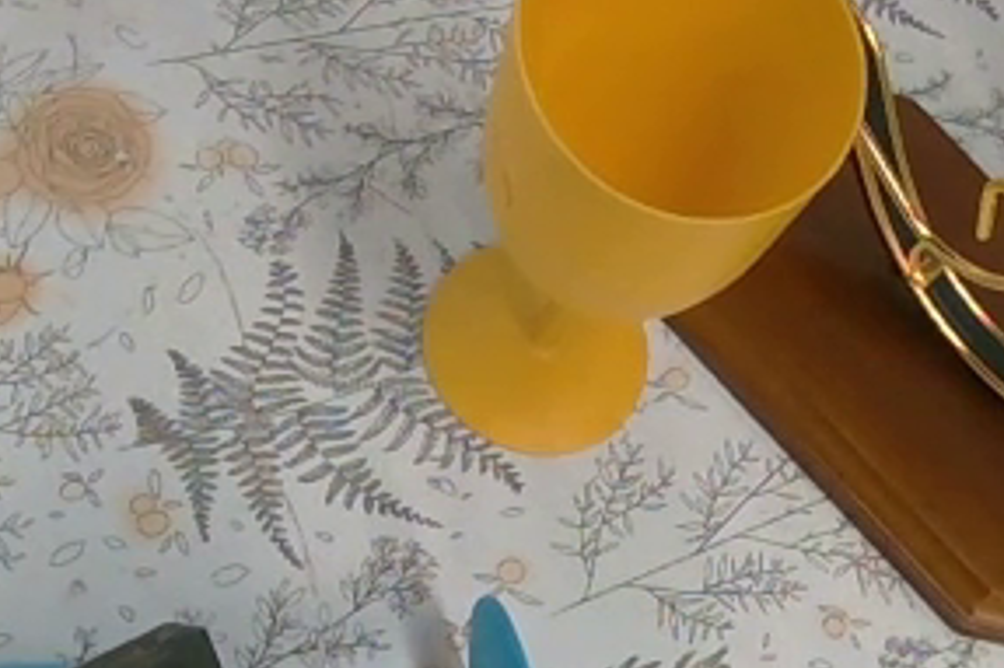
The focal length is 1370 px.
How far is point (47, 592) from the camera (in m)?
0.38
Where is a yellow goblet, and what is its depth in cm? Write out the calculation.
Position in the image: (683, 71)
Opposite edges: (489, 137), (788, 223)
Span in pixels = sqrt((788 - 489)^2 + (223 - 137)^2) = 311 px
True span ≈ 6.8 cm
Distance from the camera = focal length * true span / span in pixels = 1370 * 6.8 / 311 = 30.0 cm
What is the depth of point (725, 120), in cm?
33.4
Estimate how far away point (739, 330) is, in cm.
45.3
